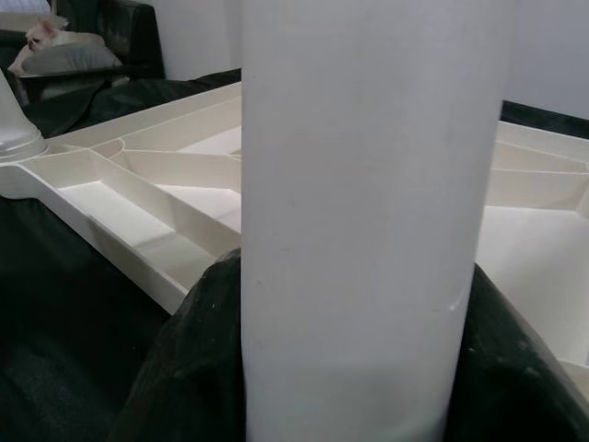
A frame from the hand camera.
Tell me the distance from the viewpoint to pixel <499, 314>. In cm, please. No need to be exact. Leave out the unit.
6
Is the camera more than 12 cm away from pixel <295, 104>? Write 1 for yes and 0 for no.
0
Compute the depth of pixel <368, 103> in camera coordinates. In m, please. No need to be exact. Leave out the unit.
0.05
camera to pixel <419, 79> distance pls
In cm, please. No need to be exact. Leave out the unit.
5
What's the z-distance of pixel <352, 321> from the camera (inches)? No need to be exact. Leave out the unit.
2
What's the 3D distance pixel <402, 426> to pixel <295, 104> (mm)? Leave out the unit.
52
